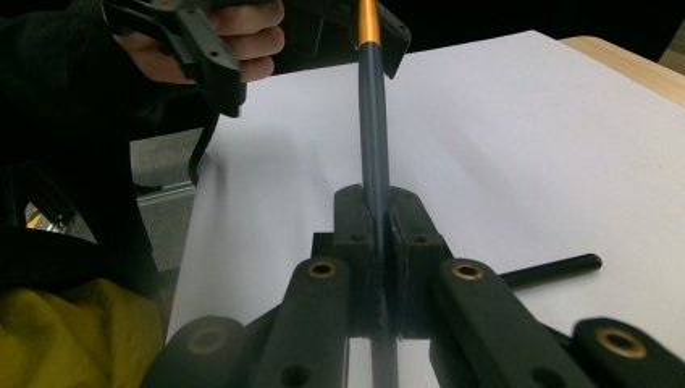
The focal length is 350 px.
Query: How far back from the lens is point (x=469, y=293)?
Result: 6.3 cm
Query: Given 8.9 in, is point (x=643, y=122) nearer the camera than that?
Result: No
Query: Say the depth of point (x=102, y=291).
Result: 35.5 cm
